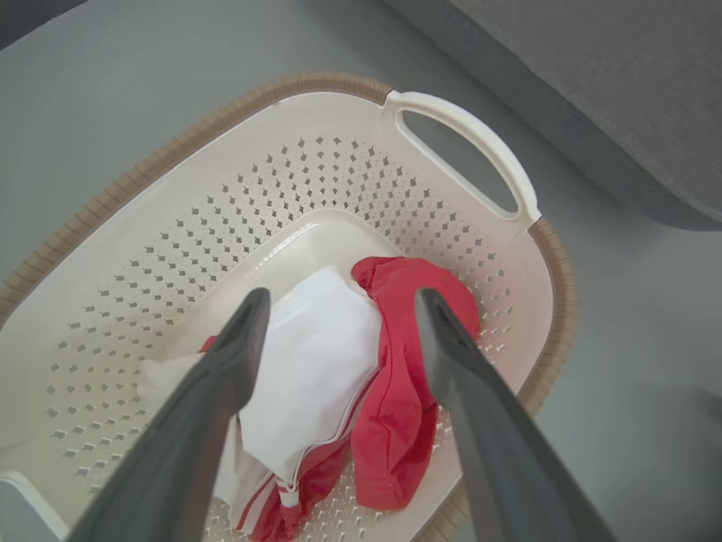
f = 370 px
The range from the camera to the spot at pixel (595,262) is 0.389 m.
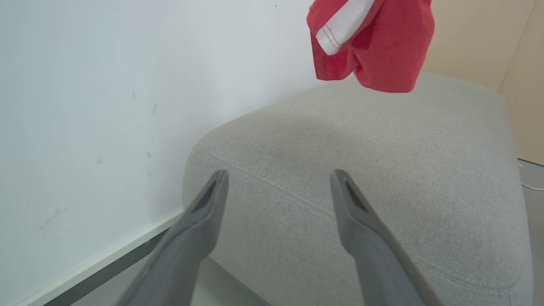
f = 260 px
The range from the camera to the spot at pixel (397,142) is 0.449 m.
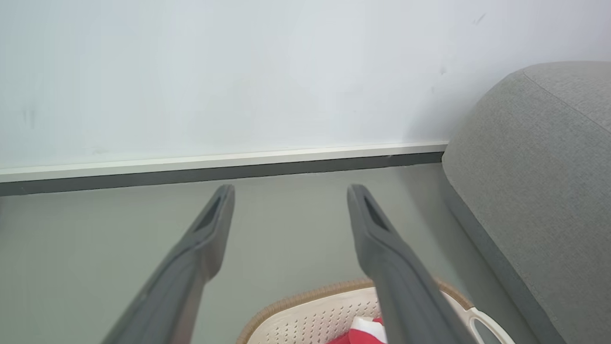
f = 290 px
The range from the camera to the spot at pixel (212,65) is 0.472 m.
